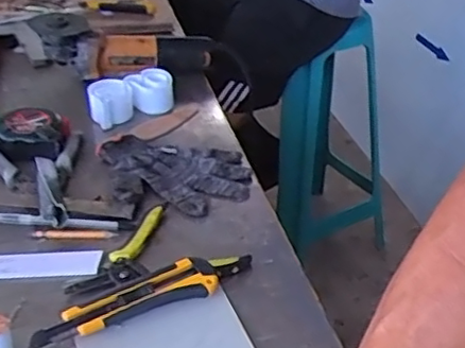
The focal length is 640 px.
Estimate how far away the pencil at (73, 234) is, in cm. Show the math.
Edge pixels: (31, 234), (117, 234)
Physical size across the view ≈ 9.1 cm
Size in the image = 117 - 31 = 86 px
Depth = focal length * physical size / size in the image = 640 * 9.1 / 86 = 67.7 cm
